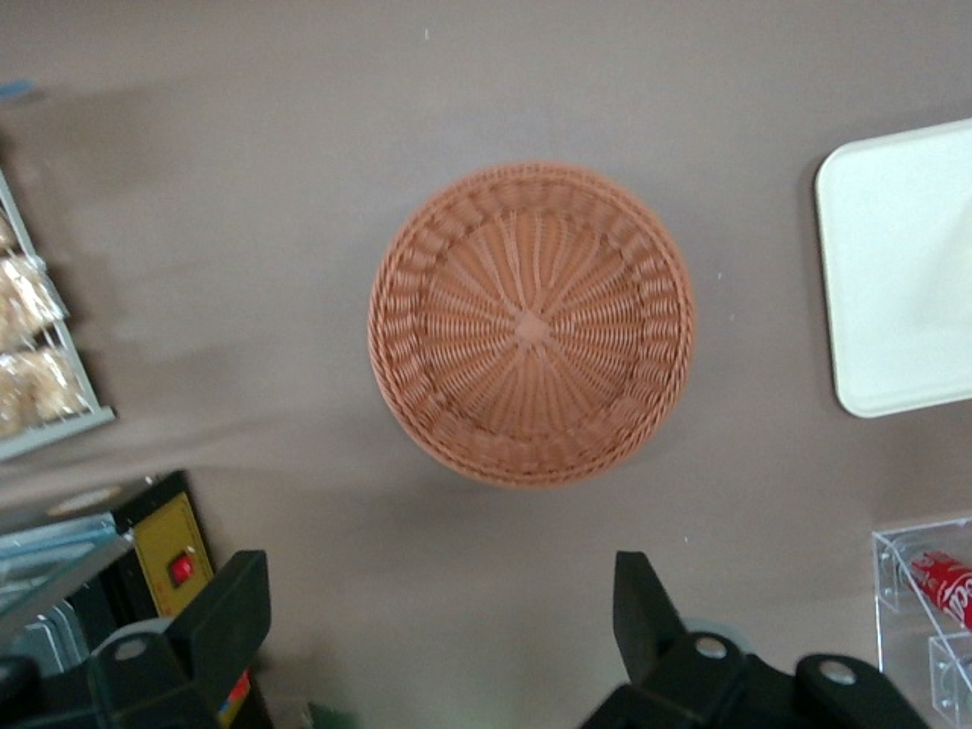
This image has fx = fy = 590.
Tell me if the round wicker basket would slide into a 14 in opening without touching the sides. Yes
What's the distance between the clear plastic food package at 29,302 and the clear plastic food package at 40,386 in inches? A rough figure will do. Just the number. 3
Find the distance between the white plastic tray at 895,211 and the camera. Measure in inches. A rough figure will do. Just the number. 22
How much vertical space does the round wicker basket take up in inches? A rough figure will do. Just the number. 2
